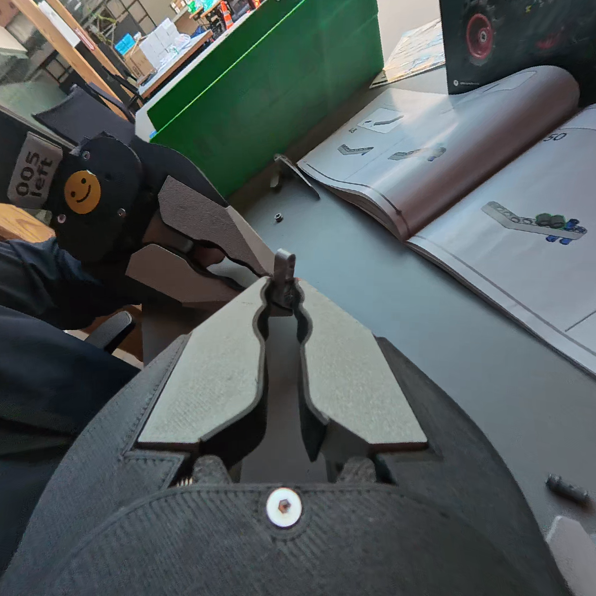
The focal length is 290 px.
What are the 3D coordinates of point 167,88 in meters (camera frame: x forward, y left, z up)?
(1.460, 0.659, 1.049)

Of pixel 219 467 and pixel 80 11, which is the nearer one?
pixel 219 467

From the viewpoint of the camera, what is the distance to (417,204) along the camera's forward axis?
19.0cm

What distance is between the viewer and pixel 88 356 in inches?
12.18

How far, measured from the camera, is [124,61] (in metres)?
4.425

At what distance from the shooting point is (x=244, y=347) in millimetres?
89

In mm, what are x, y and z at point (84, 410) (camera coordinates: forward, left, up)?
(264, 206, -109)

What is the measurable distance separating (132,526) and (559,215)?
0.208 m

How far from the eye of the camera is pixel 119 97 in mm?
4060

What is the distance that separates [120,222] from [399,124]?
249 millimetres

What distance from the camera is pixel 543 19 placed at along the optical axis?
0.587 feet

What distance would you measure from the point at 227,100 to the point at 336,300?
0.247m

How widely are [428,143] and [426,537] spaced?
22.3cm

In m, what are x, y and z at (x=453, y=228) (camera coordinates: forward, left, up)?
(0.178, -0.091, 0.040)

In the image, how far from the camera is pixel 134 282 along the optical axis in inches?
6.63

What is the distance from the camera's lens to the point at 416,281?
0.589 feet

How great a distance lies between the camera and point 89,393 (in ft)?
0.919

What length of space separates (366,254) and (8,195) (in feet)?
0.684

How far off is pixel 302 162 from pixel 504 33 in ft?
0.577
